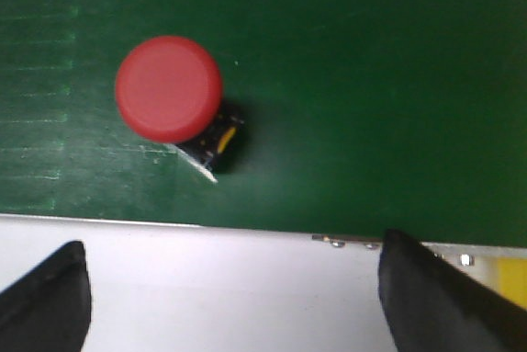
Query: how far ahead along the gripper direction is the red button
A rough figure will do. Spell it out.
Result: six centimetres
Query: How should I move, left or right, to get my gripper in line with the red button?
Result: left
